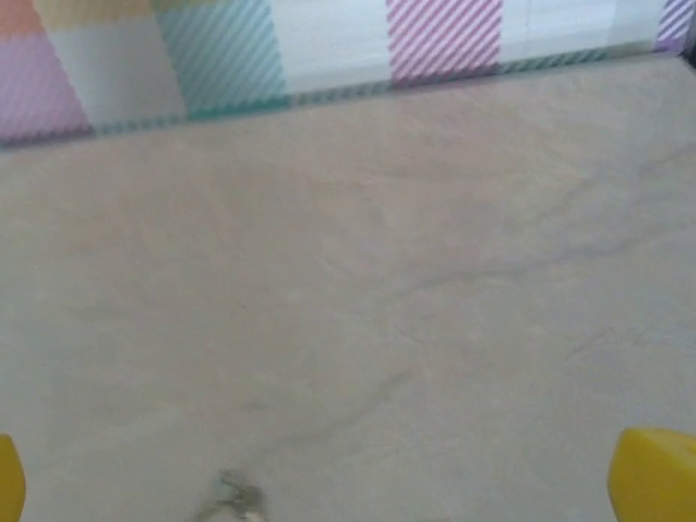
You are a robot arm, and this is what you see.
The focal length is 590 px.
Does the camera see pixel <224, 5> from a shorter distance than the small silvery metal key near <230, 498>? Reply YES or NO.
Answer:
NO
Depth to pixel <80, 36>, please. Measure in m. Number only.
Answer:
0.44
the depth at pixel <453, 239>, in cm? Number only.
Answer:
35
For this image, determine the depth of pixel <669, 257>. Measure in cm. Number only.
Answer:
32
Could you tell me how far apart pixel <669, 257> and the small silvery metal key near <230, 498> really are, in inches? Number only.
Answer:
10
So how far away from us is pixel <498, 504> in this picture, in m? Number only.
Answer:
0.25
